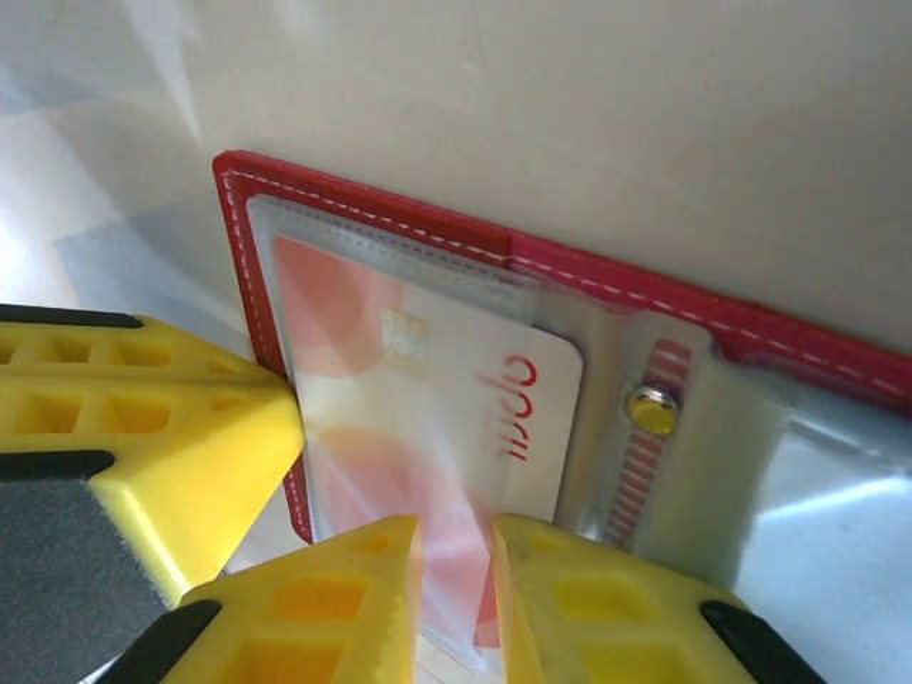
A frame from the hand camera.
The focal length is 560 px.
Question: To set a cup at the far left of the pair in the image, next to which object should it go, the red-and-white card at (x=428, y=413) or the small brass snap stud at (x=653, y=411)?
Answer: the red-and-white card

Question: Suppose the robot is aiming for the red-and-white card at (x=428, y=413) but is positioned above the small brass snap stud at (x=653, y=411) by mistake. To fix this, should it move right or left?
Answer: left

